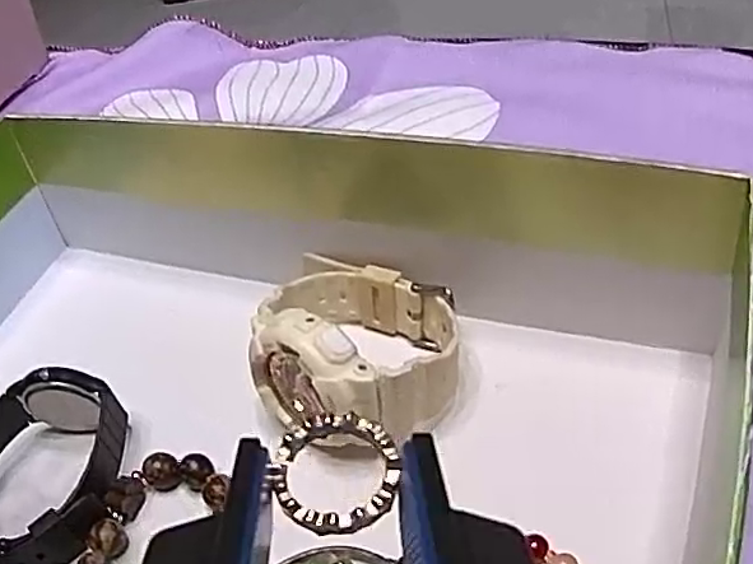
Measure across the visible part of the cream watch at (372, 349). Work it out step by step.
Real size ≈ 6.1 cm
Opposite edges: (251, 335), (458, 359)
Size in the image = √((458 − 251)² + (359 − 335)²) = 208 px
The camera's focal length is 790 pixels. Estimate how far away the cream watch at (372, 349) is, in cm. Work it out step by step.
Depth = focal length × real size / size in the image = 790 × 6.1 / 208 = 23.2 cm
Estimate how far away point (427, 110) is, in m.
0.376
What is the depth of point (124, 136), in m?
0.274
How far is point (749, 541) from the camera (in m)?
0.188
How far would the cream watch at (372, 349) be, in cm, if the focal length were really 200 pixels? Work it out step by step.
Depth = focal length × real size / size in the image = 200 × 6.1 / 208 = 5.9 cm
